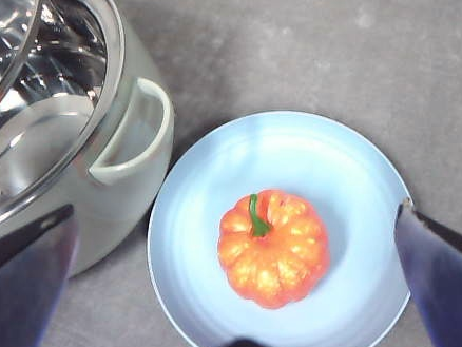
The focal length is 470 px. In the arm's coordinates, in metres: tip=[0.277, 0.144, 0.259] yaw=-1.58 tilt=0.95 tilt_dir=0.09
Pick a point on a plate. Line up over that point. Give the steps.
Plate: pixel (303, 153)
Spot straight below the gripper: (279, 345)
Error right in the image ≈ 0.026 m
Error up in the image ≈ 0.144 m
Image right, in the arm's axes = (cos(yaw), sin(yaw)) = (cos(-1.58), sin(-1.58)) = (-0.009, -1.000)
Image up, in the arm's axes = (-sin(yaw), cos(yaw)) = (1.000, -0.009)
Move = error right * image right + error up * image up = 0.026 * (-0.009, -1.000) + 0.144 * (1.000, -0.009) = (0.144, -0.027) m
Target = tip + move = (0.277, 0.144) + (0.144, -0.027) = (0.421, 0.117) m
Length of the move = sqrt(0.144^2 + (-0.027)^2) = 0.147 m
Lined up already (within 0.02 m)? 0.147 >= 0.02, so no
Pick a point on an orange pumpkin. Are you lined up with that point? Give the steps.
Orange pumpkin: pixel (272, 247)
Spot straight below the gripper: (279, 345)
Error right in the image ≈ 0.000 m
Error up in the image ≈ 0.051 m
Image right, in the arm's axes = (cos(yaw), sin(yaw)) = (cos(-1.58), sin(-1.58)) = (-0.009, -1.000)
Image up, in the arm's axes = (-sin(yaw), cos(yaw)) = (1.000, -0.009)
Move = error right * image right + error up * image up = 0.000 * (-0.009, -1.000) + 0.051 * (1.000, -0.009) = (0.051, 0.000) m
Target = tip + move = (0.277, 0.144) + (0.051, 0.000) = (0.328, 0.144) m
Length of the move = sqrt(0.051^2 + 0.000^2) = 0.051 m
Lined up (within 0.02 m)? 0.051 >= 0.02, so no
